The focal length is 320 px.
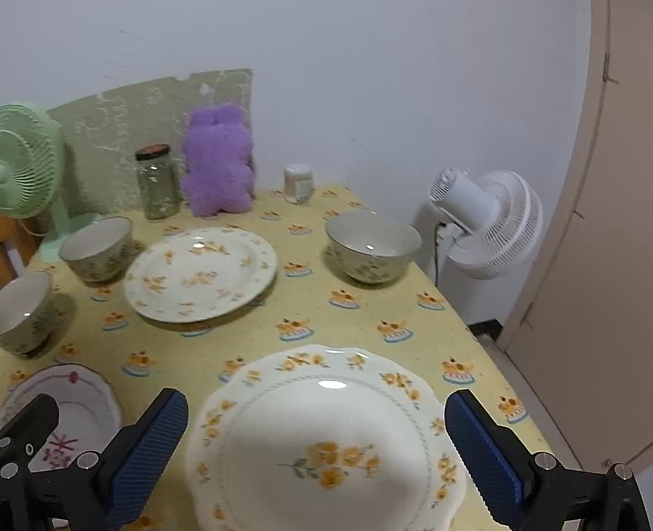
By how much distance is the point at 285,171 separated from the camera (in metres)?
0.621

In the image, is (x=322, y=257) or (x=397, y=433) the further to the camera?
(x=322, y=257)

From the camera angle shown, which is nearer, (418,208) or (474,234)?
(474,234)

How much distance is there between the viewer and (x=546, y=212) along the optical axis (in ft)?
3.276

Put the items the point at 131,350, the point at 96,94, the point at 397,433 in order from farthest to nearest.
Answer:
the point at 96,94, the point at 131,350, the point at 397,433

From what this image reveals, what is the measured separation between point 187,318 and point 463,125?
80.0cm

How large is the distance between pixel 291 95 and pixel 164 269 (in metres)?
0.440

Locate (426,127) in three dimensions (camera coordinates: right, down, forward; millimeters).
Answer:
(250, -350, 726)

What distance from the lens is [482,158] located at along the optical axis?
2.685 ft

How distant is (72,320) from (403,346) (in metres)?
0.431

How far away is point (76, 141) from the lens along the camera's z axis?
49.3 centimetres

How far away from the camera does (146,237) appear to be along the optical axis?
1.670ft

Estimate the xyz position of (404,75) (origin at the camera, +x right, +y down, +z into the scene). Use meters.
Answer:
(0.183, -0.448, 0.638)

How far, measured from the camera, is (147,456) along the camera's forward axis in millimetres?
69

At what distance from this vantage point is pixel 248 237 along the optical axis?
1.495 feet

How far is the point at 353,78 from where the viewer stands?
2.028ft

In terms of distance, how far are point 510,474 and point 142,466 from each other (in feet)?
0.327

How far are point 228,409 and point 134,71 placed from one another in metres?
0.639

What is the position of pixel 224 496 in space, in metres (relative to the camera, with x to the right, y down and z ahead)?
(-0.073, 0.164, 0.178)

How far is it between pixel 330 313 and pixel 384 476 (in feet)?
0.665

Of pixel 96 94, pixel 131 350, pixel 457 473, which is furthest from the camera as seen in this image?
pixel 96 94

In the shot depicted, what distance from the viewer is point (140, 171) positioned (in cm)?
51.3

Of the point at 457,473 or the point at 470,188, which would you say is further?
the point at 470,188
